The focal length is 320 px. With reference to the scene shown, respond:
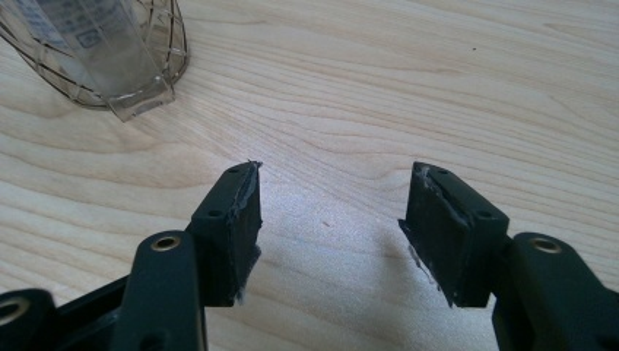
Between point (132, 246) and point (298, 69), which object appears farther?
point (298, 69)

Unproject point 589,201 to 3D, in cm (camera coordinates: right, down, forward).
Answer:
(11.1, 1.0, 12.4)

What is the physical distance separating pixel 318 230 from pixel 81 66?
0.115m

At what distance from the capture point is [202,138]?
0.471 ft

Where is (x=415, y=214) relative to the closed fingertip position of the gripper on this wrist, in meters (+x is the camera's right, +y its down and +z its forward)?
(0.025, 0.004, -0.012)

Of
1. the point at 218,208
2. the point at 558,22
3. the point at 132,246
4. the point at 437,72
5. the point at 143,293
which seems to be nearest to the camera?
the point at 143,293

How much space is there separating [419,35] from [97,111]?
17.6 centimetres

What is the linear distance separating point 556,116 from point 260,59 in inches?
5.86

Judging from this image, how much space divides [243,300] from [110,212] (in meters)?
0.066

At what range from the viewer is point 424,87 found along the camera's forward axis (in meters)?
0.159

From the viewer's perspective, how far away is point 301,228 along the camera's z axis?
120mm

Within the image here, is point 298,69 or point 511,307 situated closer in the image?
point 511,307

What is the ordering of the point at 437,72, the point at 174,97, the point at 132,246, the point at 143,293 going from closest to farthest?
the point at 143,293, the point at 132,246, the point at 174,97, the point at 437,72

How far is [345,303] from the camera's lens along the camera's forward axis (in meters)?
0.106

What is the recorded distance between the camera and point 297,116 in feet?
0.490

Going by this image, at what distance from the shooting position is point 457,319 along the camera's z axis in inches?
4.05

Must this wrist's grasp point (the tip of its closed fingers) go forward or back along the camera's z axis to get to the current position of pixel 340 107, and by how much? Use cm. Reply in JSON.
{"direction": "forward", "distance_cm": 4.0}

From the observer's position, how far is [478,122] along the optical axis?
14.6 centimetres

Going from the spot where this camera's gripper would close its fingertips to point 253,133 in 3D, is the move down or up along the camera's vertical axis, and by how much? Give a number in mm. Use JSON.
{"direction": "up", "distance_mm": 28}

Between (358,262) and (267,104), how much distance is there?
0.086 meters

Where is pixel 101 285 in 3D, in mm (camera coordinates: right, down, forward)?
(-72, 38, 110)

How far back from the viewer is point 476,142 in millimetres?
140

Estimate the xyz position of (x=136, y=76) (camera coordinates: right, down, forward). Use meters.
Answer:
(-0.073, -0.043, 0.135)

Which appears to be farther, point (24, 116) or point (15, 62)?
point (15, 62)

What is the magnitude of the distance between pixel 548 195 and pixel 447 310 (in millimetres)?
66

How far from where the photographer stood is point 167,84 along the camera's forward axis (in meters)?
0.145

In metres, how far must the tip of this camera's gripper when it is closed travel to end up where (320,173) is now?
0.023
